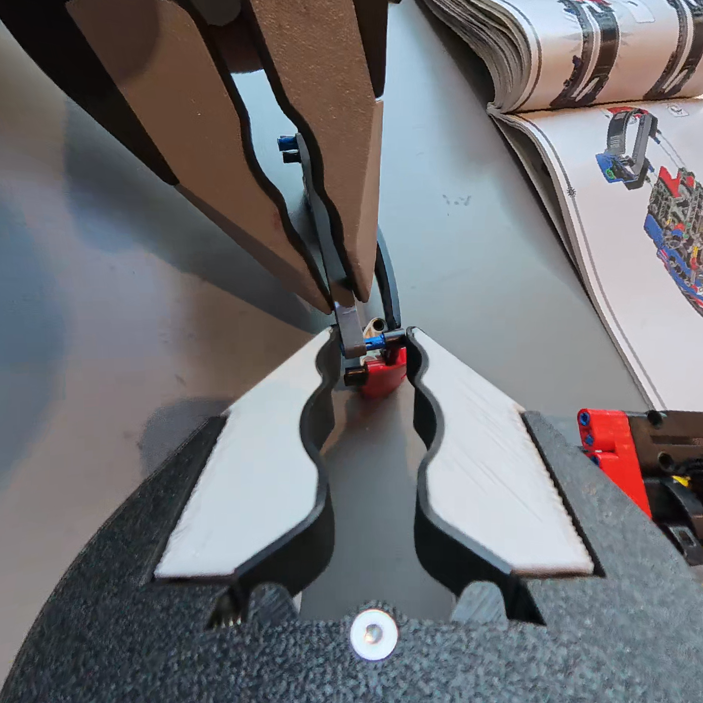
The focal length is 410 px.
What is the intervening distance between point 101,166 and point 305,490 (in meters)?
0.20

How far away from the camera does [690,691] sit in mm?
45

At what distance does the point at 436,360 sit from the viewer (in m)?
0.12

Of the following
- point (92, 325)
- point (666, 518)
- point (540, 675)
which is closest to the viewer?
point (540, 675)

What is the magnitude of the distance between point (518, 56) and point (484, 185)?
0.235 ft

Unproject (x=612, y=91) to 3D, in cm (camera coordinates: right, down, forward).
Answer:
(17.0, -16.6, 26.3)

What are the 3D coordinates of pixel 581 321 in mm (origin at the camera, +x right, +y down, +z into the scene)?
(128, -15, 218)

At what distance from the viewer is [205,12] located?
12.8 centimetres

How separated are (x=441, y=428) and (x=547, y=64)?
24.7cm

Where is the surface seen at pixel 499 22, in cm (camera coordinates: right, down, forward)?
(8.9, -19.1, 24.6)

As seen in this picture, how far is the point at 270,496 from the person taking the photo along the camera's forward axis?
0.07 metres

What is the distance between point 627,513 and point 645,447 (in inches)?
3.67

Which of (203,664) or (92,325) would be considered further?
(92,325)

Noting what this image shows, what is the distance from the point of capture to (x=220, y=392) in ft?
0.56

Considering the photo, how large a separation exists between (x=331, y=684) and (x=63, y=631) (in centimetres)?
3.8

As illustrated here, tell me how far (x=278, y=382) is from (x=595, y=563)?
78 mm

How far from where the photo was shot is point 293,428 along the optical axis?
9.1cm

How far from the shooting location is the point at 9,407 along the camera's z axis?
0.508 ft

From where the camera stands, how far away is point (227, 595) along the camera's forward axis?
59 mm

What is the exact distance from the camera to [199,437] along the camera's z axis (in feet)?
0.29

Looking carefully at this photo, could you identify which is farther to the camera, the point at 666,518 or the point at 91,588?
the point at 666,518

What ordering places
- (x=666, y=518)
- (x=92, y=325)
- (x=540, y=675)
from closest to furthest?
(x=540, y=675) → (x=666, y=518) → (x=92, y=325)
